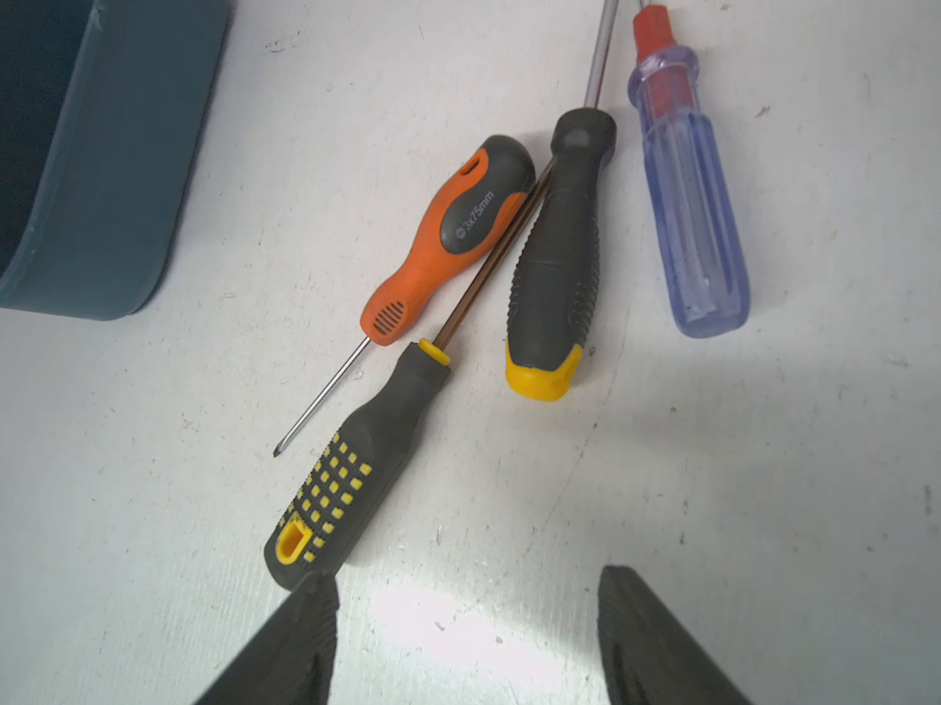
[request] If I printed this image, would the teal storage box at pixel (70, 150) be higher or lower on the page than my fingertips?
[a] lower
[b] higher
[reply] [b]
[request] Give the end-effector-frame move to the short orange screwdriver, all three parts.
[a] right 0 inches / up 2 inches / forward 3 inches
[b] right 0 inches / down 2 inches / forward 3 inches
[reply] [a]
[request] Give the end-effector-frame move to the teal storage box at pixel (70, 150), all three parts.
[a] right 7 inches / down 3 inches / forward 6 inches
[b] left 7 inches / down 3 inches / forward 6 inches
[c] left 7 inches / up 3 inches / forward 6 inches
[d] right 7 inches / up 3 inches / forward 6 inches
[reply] [c]
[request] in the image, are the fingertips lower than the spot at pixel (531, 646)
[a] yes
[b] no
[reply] [b]
